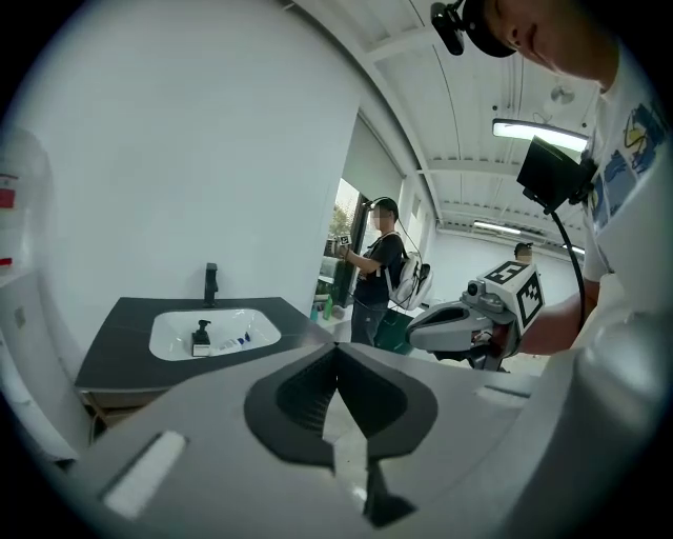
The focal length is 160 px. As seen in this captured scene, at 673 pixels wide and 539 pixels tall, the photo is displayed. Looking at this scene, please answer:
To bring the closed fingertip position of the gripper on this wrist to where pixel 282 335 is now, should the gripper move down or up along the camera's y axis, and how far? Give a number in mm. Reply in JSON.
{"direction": "down", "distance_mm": 194}

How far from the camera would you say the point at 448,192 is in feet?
8.972

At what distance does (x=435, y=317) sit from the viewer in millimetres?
177

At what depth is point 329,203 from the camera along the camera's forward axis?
1032 mm

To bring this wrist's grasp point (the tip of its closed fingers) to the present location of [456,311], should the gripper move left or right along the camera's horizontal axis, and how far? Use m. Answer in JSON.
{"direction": "right", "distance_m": 0.145}

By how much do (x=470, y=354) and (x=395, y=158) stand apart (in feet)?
7.916

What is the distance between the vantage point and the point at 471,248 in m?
3.430

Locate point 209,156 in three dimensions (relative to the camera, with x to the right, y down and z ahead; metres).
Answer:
(-0.534, -0.466, 0.474)

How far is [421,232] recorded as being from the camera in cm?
332.7

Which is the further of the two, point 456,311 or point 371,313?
point 371,313

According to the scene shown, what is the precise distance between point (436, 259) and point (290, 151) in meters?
4.360

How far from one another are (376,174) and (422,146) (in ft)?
3.304

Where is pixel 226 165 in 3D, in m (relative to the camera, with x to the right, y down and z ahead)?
(-0.485, -0.446, 0.540)

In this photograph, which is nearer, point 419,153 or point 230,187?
point 230,187

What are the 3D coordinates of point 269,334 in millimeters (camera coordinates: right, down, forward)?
(-265, 260, 565)

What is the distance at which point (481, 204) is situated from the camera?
8.739 feet

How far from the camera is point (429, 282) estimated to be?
106.2 cm

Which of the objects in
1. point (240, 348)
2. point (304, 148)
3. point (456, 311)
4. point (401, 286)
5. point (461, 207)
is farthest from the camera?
point (461, 207)

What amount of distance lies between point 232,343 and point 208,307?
18.0 centimetres

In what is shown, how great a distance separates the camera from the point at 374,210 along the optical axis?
3.622 feet

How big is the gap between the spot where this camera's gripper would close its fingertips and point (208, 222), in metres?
0.754

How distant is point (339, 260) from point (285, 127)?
138.4 centimetres

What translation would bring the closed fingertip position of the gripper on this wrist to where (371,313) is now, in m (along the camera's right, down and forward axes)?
(0.221, 0.253, 0.922)

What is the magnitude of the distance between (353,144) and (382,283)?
132.8cm

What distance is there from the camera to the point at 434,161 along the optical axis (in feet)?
6.497

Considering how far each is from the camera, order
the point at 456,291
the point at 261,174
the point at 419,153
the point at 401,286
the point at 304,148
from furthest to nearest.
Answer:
1. the point at 456,291
2. the point at 419,153
3. the point at 401,286
4. the point at 304,148
5. the point at 261,174
